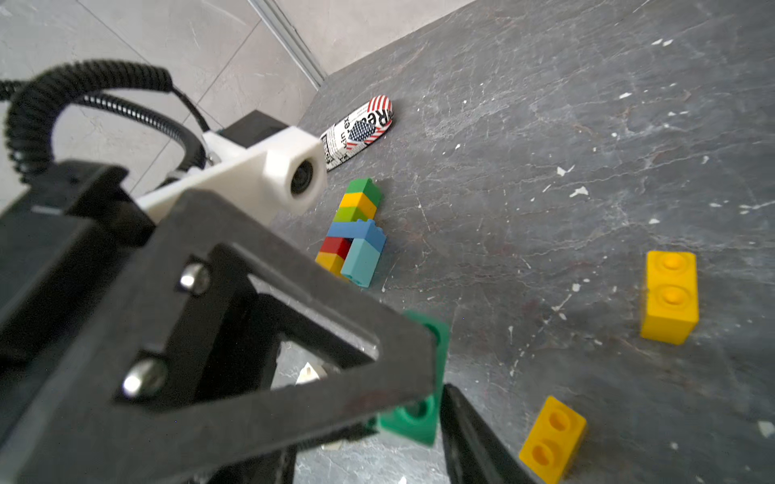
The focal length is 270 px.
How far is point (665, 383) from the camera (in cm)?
13.9
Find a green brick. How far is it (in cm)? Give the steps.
Pixel: (361, 185)
Endpoints: (351, 182), (382, 196)
Apparent size = √((382 − 351)² + (196 − 182)²) = 34 px
Real size ≈ 4.2 cm
Distance from the camera = focal length × real size ÷ apparent size = 270 × 4.2 ÷ 34 = 33.4 cm
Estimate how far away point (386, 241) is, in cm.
30.1
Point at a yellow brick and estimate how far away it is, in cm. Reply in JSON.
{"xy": [550, 447], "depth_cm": 12.2}
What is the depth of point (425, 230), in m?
0.277
